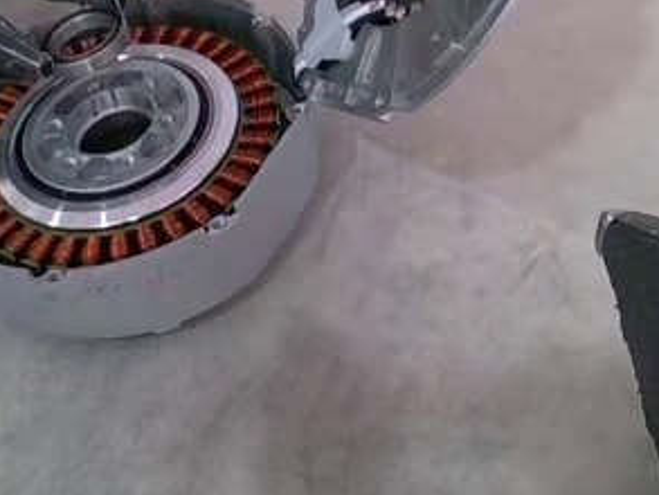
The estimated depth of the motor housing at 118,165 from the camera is 0.188 m.
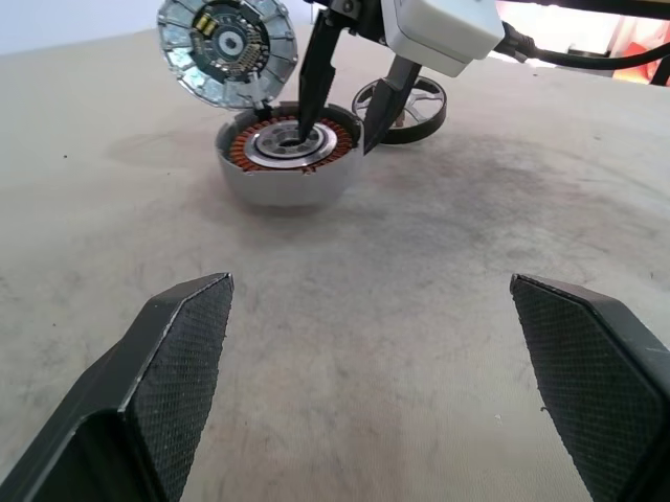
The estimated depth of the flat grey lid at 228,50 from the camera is 0.236 m.
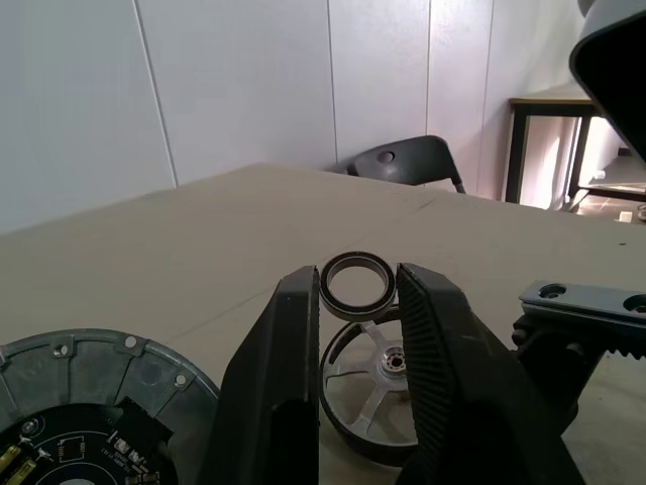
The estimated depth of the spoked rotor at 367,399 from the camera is 0.189 m.
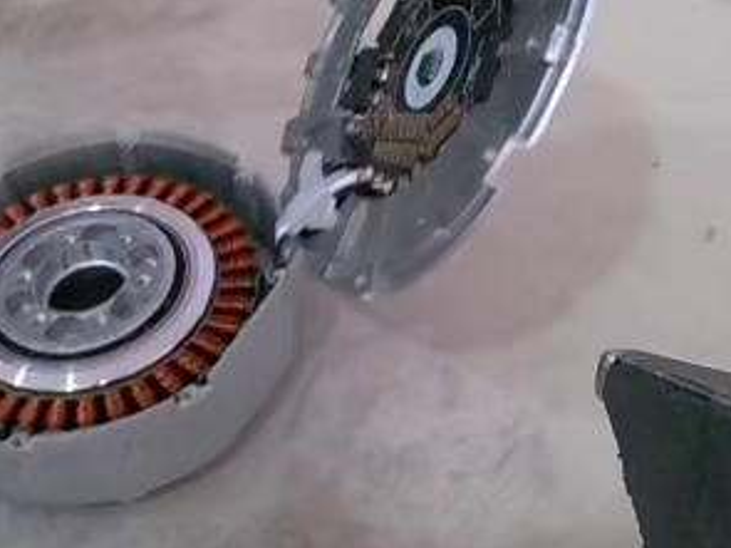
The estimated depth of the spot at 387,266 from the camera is 0.179 m.
